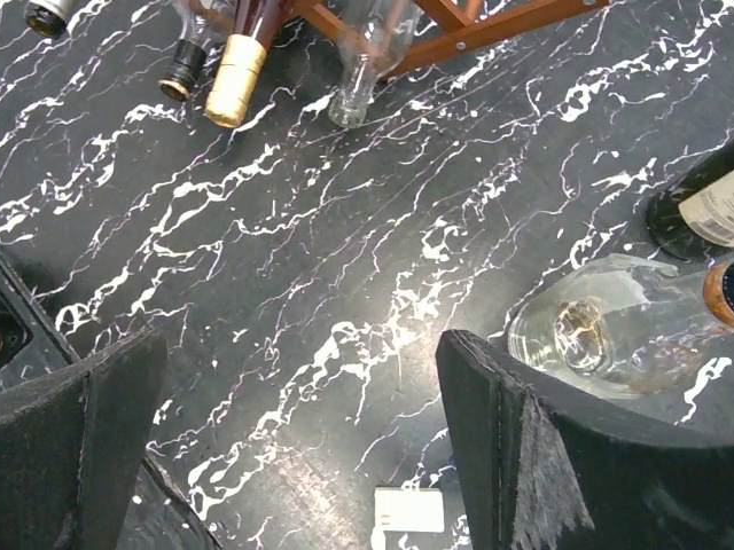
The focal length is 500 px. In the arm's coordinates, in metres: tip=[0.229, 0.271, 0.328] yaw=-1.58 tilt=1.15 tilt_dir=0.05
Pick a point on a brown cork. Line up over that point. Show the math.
Brown cork: pixel (721, 309)
Going straight down, the gripper lands at: (359, 392)
Gap right in the picture ≈ 0.163 m
Gap up in the picture ≈ 0.017 m
Picture right, in the arm's axes = (cos(yaw), sin(yaw)) = (cos(-1.58), sin(-1.58)) = (-0.009, -1.000)
Picture up, in the arm's axes = (-sin(yaw), cos(yaw)) = (1.000, -0.009)
Move = gap right * picture right + gap up * picture up = 0.163 * (-0.009, -1.000) + 0.017 * (1.000, -0.009) = (0.016, -0.163) m
Target = tip + move = (0.229, 0.271) + (0.016, -0.163) = (0.245, 0.108) m
Distance to move = sqrt(0.016^2 + (-0.163)^2) = 0.164 m
Already lined up (within 0.02 m)? 0.164 >= 0.02, so no
